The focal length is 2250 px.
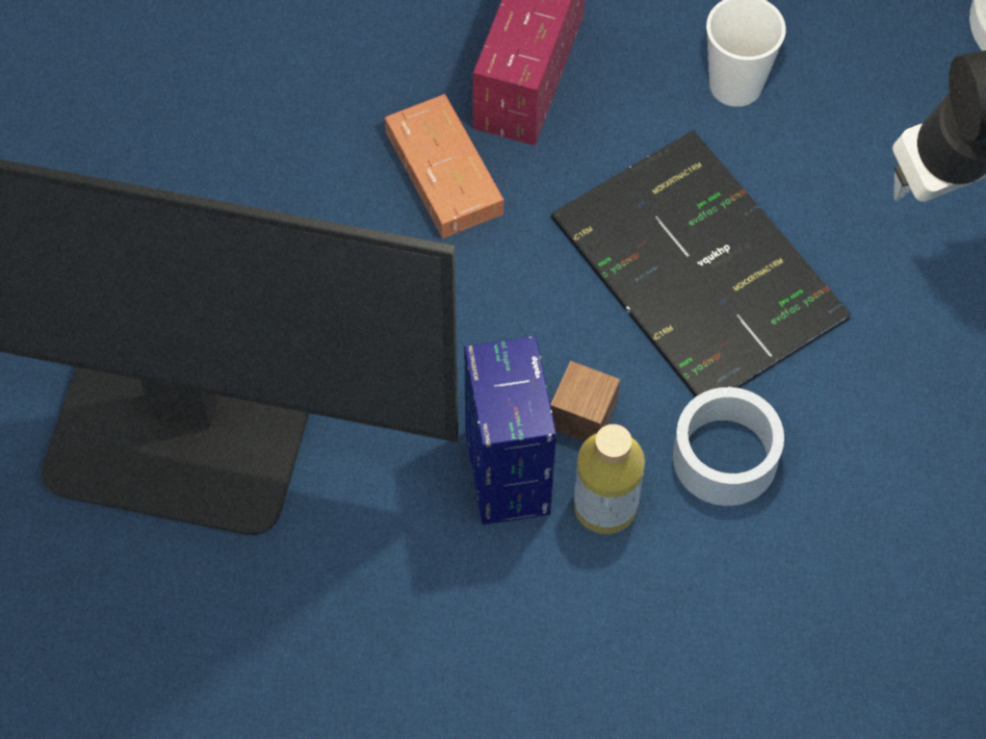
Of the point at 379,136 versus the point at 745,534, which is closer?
the point at 745,534

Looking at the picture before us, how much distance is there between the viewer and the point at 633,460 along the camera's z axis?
1.91 meters

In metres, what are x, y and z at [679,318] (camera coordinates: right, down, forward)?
(0.173, -0.048, 2.087)

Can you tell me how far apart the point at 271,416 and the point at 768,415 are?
44.9 cm

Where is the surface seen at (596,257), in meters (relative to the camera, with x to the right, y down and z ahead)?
(0.098, -0.106, 2.117)

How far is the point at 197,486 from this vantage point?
6.582ft

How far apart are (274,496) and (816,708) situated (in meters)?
0.51

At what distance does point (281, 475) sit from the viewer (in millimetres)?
2011

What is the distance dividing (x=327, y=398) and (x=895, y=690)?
1.800 feet

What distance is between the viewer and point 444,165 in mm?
2141

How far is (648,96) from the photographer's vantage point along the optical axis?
221.3 centimetres

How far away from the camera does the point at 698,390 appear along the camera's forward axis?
2.05 meters

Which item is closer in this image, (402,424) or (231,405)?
(402,424)

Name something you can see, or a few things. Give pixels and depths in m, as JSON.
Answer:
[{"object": "monitor", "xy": [211, 333], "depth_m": 1.837}, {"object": "cup", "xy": [742, 48], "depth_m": 2.209}]

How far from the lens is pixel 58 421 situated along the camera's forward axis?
2.04 m

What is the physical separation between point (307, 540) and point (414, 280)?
15.49 inches

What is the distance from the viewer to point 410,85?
87.30 inches

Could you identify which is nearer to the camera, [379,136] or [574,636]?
[574,636]
